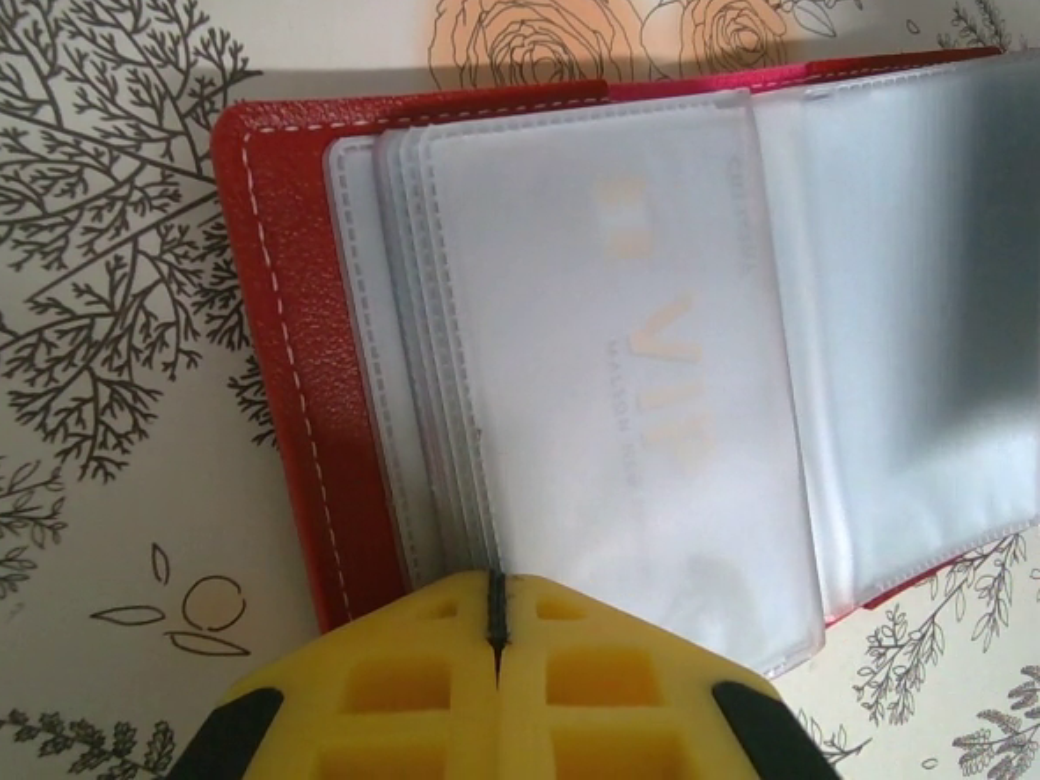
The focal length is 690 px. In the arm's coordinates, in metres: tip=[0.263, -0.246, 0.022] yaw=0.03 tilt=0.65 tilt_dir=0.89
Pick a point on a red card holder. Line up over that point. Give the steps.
Red card holder: pixel (268, 147)
Spot straight below the gripper: (468, 591)
Gap right in the image ≈ -0.030 m
Gap up in the image ≈ 0.060 m
Image right, in the arm's axes = (cos(yaw), sin(yaw)) = (cos(0.03), sin(0.03)) = (1.000, 0.030)
Image up, in the arm's axes = (-sin(yaw), cos(yaw)) = (-0.030, 1.000)
Move = gap right · image right + gap up · image up = -0.030 · (1.000, 0.030) + 0.060 · (-0.030, 1.000) = (-0.032, 0.059) m
New position = tip + move = (0.263, -0.246) + (-0.032, 0.059) = (0.231, -0.187) m
Distance to move = √((-0.032)² + 0.059²) = 0.067 m
Lined up before moving (within 0.02 m)? 0.067 ≥ 0.02, so no
